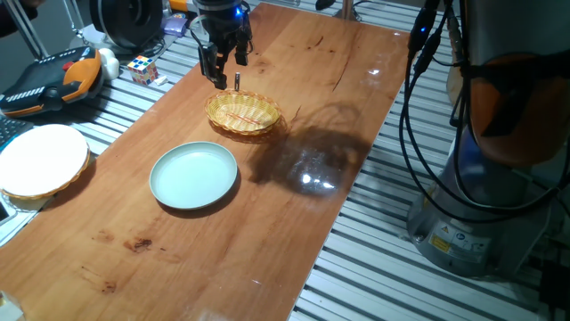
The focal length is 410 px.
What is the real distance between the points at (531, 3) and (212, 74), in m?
0.502
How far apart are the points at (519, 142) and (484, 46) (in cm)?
11.8
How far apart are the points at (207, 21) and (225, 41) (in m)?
0.052
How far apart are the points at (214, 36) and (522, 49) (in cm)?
48.5
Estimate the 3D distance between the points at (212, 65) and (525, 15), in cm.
48.9
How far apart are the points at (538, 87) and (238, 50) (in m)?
0.554
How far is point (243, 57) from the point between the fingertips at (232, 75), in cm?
4.6
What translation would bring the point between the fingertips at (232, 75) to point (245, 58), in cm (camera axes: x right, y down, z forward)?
2.6, -3.7, 0.9
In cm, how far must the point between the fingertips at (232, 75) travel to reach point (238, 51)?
5.2
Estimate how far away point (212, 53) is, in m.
0.722
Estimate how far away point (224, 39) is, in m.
0.746
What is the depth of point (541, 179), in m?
0.502
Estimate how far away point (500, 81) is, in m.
0.470
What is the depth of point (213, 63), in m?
0.734
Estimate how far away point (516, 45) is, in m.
0.449
